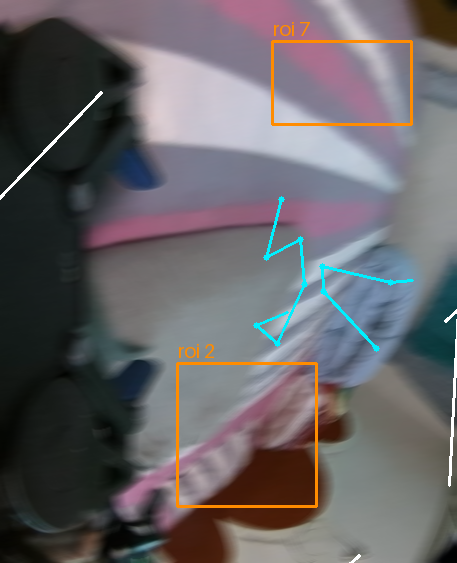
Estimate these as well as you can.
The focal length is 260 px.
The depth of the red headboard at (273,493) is 905 mm.
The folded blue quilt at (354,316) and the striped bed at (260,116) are 792 mm apart.
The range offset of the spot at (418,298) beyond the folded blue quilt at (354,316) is 533 mm.
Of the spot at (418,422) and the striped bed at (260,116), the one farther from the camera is the spot at (418,422).
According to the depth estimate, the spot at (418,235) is 1208 mm from the camera.
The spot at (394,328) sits 699 mm from the camera.
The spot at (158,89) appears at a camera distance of 105 mm.
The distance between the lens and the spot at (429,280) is 1230 mm.
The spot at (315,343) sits 873 mm from the camera.
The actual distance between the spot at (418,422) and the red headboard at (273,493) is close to 1348 mm.
